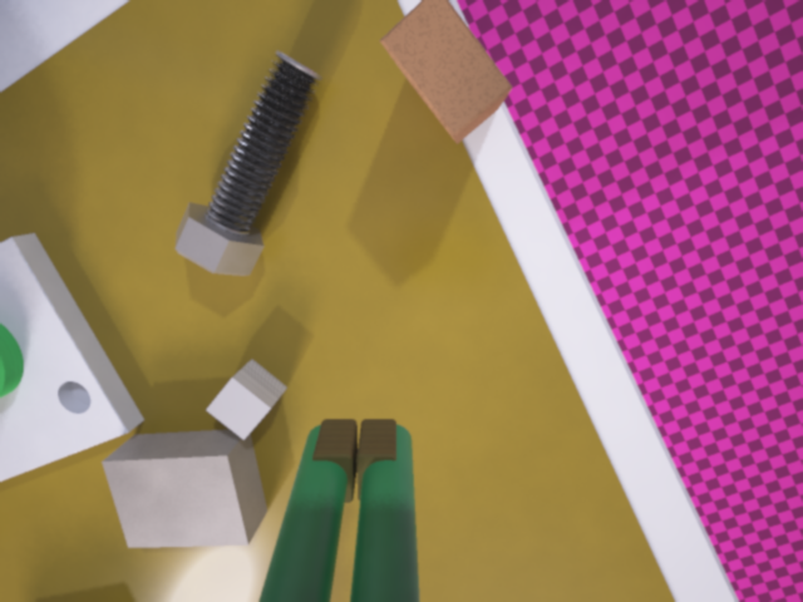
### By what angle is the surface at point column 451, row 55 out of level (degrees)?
Approximately 0°.

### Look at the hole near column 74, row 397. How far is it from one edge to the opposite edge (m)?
Approximately 0.017 m.

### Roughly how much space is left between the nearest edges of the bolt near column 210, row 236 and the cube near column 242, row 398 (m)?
Approximately 0.045 m.

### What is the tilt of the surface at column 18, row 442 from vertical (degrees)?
Approximately 90°.

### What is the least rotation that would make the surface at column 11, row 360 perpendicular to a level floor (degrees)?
Approximately 0°.

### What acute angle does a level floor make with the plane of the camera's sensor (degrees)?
Approximately 17°.

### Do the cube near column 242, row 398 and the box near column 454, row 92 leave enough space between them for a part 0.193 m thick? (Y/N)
N.

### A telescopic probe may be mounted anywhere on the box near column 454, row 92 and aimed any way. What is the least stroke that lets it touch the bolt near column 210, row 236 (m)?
Approximately 0.031 m.

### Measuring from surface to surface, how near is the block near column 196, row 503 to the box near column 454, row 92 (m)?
Approximately 0.170 m.

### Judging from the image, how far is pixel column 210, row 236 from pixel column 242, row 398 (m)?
Approximately 0.074 m.

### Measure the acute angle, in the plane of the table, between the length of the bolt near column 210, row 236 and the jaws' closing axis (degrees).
Approximately 60°.

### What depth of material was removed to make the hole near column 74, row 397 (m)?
Approximately 0.009 m.

